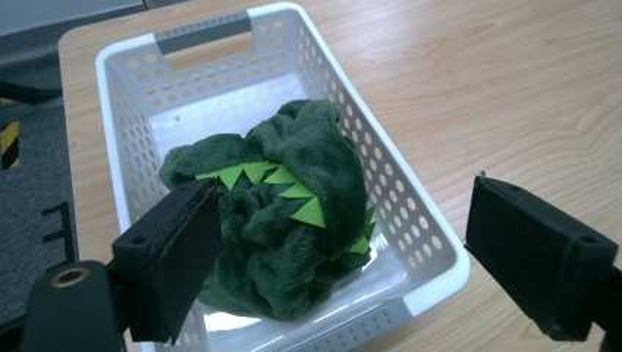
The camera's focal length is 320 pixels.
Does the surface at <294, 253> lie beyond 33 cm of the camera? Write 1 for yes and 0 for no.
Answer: 0
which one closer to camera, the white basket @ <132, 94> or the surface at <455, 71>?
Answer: The white basket @ <132, 94> is closer to the camera.
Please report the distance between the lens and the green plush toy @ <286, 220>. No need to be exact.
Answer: I'd estimate 16 cm.
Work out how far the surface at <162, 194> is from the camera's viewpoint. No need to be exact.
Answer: Estimated at 25 cm.
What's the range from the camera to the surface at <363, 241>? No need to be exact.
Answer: Around 21 cm.
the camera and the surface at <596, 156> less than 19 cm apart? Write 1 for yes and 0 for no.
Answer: 0
